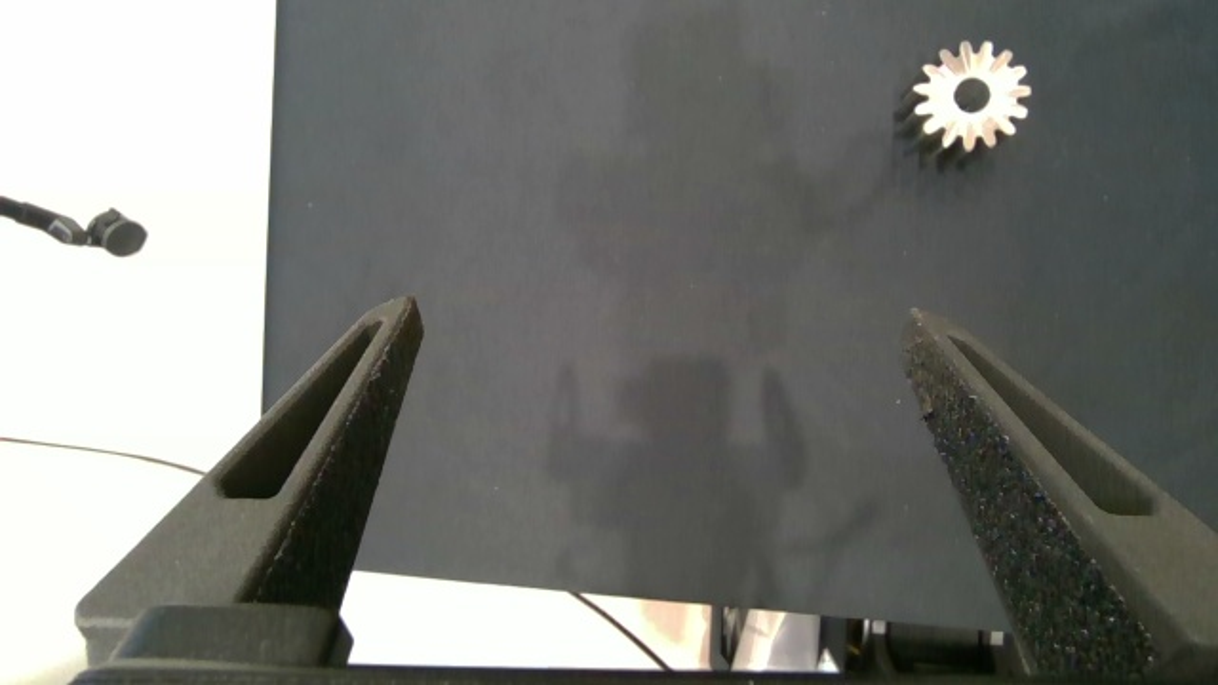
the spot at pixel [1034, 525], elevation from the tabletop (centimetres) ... 24.2
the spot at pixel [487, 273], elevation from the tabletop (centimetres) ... 0.0
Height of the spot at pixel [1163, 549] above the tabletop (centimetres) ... 25.2
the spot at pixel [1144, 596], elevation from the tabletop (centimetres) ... 25.9
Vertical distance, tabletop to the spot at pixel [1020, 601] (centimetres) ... 23.9
